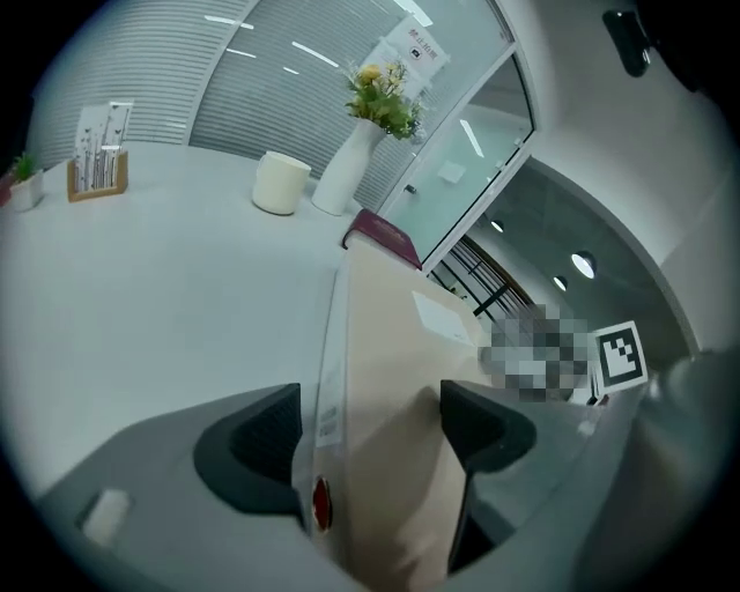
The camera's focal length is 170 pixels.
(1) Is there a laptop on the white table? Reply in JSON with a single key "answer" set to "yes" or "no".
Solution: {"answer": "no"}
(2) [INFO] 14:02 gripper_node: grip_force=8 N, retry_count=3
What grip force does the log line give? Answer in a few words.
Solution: 8 N
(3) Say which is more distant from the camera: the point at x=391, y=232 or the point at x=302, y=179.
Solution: point at x=391, y=232
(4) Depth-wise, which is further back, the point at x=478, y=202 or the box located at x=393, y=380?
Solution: point at x=478, y=202
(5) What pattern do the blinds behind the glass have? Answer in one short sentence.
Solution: They have many thin, parallel horizontal lines.
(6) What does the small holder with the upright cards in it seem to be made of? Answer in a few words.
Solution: Light brown wood
